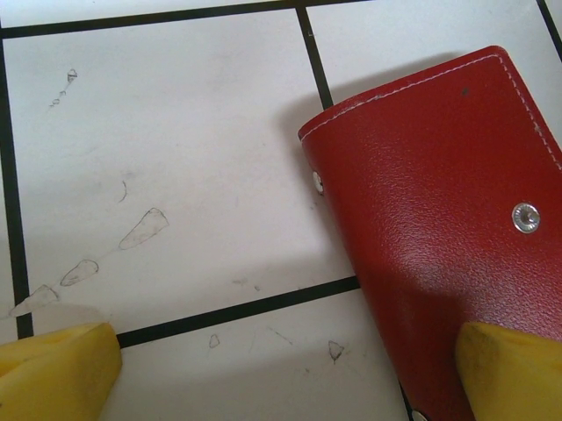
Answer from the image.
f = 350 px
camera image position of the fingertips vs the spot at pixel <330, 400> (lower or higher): higher
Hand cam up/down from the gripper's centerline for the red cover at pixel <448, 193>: up
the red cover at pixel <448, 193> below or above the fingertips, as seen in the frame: above
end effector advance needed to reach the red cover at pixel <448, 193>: 21 mm
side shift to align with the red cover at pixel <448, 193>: right: 46 mm
